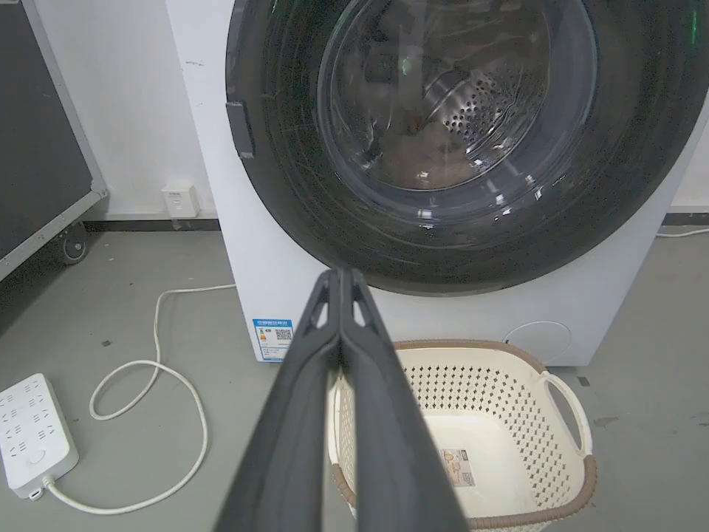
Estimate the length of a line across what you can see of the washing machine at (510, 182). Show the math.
Physical size ≈ 60.4 cm
Edges: (210, 182), (679, 182)
Size in pixels = 679 - 210 = 469 px
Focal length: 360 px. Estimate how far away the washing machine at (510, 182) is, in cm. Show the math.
Depth = focal length * physical size / size in pixels = 360 * 60.4 / 469 = 46.4 cm
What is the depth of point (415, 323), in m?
0.60
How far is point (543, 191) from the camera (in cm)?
44.5
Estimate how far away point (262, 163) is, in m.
0.43
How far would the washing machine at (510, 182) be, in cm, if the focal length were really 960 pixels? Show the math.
Depth = focal length * physical size / size in pixels = 960 * 60.4 / 469 = 123.6 cm
